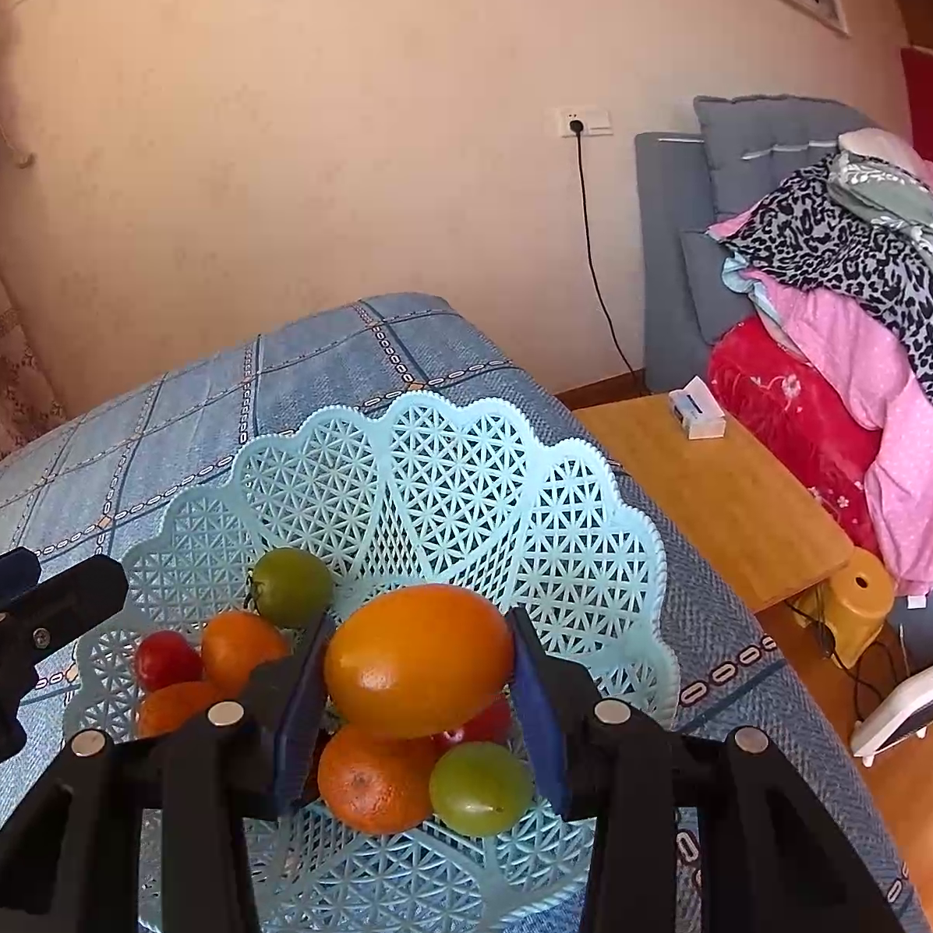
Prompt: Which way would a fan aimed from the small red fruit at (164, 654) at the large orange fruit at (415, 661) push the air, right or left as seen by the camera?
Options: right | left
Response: right

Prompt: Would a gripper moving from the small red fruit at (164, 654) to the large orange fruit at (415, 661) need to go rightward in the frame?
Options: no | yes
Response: yes

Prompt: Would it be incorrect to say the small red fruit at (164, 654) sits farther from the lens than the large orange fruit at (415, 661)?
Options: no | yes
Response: no

